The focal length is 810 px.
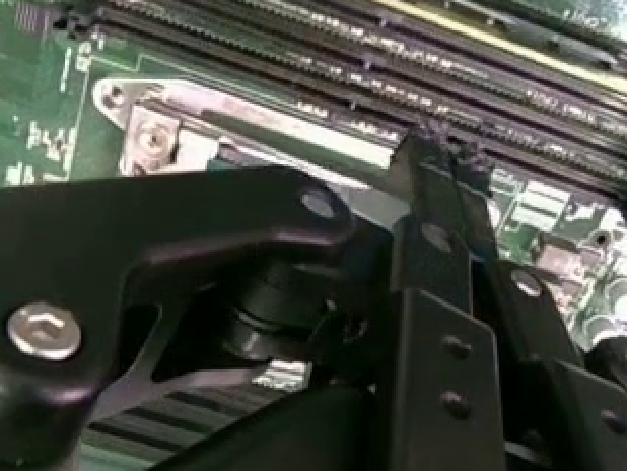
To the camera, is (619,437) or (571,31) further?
(571,31)

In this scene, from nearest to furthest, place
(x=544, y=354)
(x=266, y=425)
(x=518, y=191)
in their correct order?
1. (x=266, y=425)
2. (x=544, y=354)
3. (x=518, y=191)

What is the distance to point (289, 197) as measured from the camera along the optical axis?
0.110m

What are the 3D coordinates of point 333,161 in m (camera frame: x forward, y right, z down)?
(0.195, 0.005, -0.018)

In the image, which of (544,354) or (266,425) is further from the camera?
(544,354)

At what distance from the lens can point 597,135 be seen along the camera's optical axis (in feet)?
0.602

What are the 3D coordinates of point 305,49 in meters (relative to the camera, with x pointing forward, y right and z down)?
(0.180, -0.002, -0.041)

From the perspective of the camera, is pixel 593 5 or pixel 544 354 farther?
pixel 593 5

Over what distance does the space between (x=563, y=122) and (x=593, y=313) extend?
5.9 centimetres

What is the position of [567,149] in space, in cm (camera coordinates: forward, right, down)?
(18.7, 6.0, -2.0)

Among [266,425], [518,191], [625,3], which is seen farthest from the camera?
[518,191]

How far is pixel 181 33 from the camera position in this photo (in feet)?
0.593

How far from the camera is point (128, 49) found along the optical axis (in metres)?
0.187

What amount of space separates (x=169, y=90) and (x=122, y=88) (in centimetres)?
1.1

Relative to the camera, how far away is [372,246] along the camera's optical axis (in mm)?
119

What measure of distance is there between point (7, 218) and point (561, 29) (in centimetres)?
13.4

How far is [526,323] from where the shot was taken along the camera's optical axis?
111mm

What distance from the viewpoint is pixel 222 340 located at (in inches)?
4.24

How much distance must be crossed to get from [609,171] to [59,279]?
0.147 m

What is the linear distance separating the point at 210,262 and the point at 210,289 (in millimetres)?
11

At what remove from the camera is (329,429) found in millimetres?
82

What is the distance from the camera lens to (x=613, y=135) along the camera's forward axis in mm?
184

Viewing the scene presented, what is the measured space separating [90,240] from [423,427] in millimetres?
40
